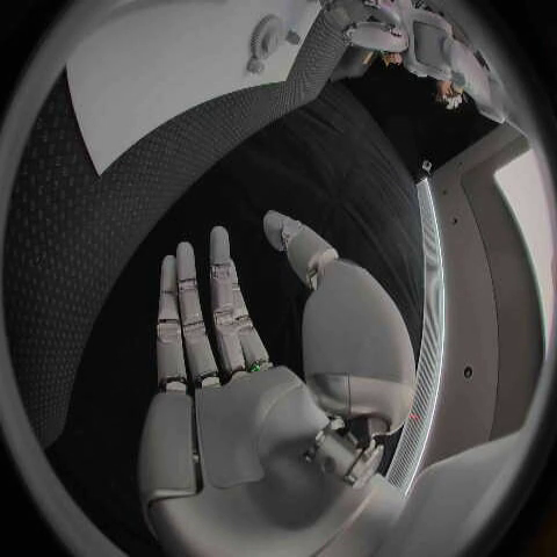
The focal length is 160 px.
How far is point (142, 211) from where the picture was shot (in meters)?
0.169

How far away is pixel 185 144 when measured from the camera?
6.64 inches

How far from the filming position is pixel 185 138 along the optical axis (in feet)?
0.529

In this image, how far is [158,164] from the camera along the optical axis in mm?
147

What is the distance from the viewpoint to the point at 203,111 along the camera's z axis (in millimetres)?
155

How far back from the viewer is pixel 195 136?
17.6 centimetres

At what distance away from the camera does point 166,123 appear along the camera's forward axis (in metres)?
0.118
